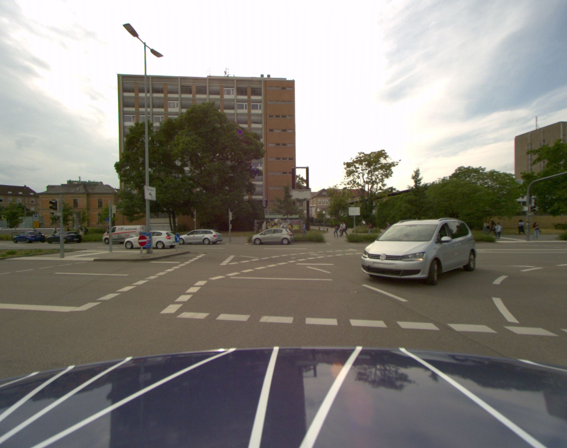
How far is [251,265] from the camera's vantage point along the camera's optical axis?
10.9 m

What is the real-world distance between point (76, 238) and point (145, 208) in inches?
345

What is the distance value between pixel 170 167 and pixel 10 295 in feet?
94.8

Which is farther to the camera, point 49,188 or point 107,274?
point 49,188

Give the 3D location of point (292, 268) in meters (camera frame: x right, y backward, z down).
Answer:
(0.35, -9.87, 1.78)

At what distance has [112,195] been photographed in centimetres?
6894

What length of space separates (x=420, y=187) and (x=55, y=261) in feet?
90.5

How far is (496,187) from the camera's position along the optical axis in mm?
26794

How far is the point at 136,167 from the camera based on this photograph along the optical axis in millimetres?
31507

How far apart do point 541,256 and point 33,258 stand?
28.2 metres

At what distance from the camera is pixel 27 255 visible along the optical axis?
14.6 metres

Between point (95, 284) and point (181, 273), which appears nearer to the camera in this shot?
point (95, 284)

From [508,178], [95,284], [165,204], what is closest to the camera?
[95,284]

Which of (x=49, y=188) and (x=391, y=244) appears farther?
(x=49, y=188)

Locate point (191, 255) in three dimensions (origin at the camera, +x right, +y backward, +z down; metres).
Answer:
(-5.59, -14.63, 1.88)

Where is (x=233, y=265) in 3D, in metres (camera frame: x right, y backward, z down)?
(-2.23, -10.77, 1.82)

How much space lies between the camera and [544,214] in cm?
4262

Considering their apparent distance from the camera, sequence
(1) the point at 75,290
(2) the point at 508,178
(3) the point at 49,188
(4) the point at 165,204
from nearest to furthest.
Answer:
(1) the point at 75,290 < (2) the point at 508,178 < (4) the point at 165,204 < (3) the point at 49,188

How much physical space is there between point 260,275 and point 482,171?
31.4 m

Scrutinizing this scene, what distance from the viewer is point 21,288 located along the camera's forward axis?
690 centimetres

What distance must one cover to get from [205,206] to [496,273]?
3049 cm

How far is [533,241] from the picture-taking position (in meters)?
22.1

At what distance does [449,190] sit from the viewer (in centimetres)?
2816
